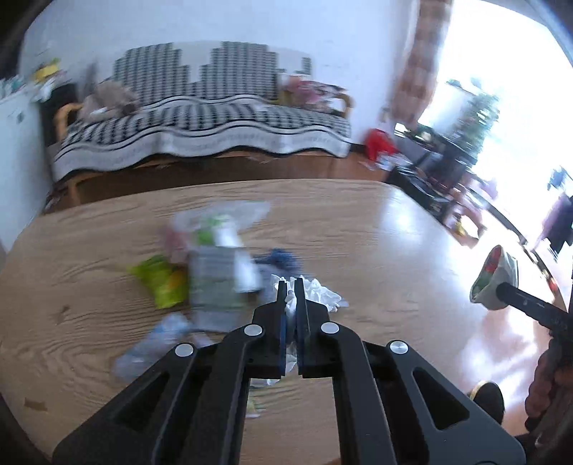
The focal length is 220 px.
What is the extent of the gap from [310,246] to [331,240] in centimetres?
4.9

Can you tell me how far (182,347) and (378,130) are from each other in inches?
104.73

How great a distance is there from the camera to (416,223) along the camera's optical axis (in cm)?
52.1

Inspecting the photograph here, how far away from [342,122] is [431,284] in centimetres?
111.9

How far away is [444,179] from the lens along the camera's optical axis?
138.8 centimetres

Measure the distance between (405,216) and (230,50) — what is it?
1.48 m

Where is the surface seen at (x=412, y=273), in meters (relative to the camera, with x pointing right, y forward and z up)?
(0.245, 0.377, -0.080)

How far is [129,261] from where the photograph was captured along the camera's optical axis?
0.930 ft

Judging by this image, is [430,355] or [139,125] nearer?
[430,355]

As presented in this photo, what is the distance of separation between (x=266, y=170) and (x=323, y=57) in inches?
46.05

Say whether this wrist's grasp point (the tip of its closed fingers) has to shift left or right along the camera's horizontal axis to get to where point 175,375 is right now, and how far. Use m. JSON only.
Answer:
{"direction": "left", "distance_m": 0.034}

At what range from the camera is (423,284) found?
1.175ft

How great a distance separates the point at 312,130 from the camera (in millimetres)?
1089

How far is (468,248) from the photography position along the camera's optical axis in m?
1.33

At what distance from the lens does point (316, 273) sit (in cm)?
34.1

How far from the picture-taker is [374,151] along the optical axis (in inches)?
86.08

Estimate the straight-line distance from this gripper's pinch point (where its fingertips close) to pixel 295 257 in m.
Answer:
0.23

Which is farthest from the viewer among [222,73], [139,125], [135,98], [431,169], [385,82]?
[385,82]

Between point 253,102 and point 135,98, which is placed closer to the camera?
point 135,98

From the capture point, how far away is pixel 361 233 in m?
0.44

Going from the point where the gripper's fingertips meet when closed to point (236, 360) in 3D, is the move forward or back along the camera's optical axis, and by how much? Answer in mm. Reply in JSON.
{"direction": "back", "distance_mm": 71}

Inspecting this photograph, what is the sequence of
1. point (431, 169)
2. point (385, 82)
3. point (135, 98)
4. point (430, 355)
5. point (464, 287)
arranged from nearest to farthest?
point (430, 355)
point (464, 287)
point (135, 98)
point (431, 169)
point (385, 82)

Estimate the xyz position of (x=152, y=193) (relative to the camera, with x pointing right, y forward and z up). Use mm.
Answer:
(-301, 419, 88)

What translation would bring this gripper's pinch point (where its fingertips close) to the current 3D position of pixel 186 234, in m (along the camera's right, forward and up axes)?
(-0.123, 0.120, 0.033)

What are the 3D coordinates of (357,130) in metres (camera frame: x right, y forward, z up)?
(0.766, 2.115, 1.111)

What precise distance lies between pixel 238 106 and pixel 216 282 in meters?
1.07

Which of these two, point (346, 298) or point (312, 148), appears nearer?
point (346, 298)
